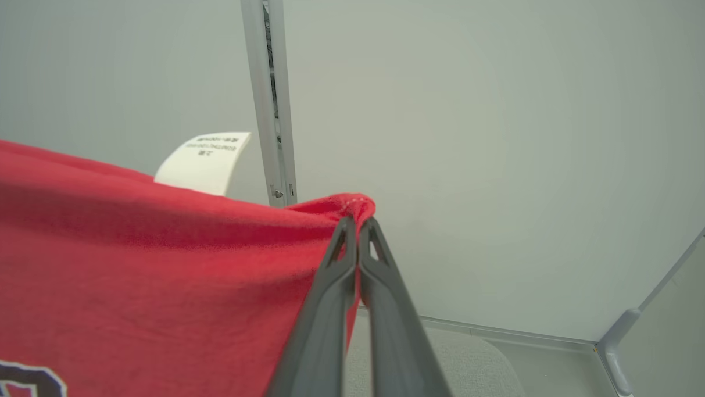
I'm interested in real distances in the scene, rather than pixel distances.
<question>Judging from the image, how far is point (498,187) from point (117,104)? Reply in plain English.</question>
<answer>93.2 cm or so.</answer>
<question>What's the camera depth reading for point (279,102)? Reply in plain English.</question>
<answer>About 63.7 cm.</answer>
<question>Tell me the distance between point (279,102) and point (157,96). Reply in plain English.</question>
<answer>Somewhere around 29.7 cm.</answer>
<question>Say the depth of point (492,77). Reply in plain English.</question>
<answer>Looks like 55.1 cm.</answer>
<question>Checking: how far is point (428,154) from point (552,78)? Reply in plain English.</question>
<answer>About 26.5 cm, straight-line.</answer>
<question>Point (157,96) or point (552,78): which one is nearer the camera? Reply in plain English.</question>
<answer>Looks like point (552,78).</answer>
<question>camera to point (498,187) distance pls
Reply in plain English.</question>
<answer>It's roughly 65.5 cm from the lens.</answer>
